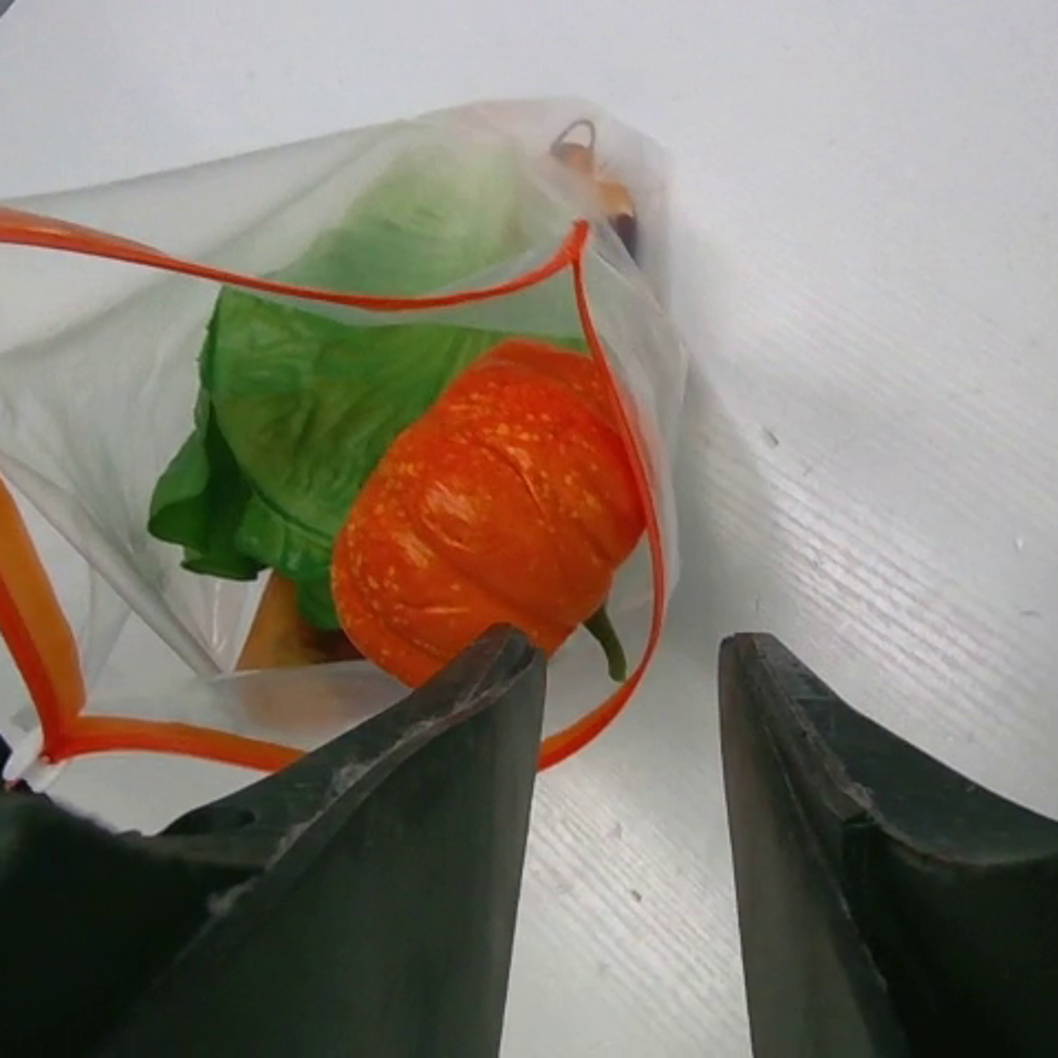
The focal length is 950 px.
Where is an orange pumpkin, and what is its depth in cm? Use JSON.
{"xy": [490, 530], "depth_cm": 17.8}
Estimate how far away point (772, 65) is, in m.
0.392
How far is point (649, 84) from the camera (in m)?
0.406
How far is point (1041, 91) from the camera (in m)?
0.360
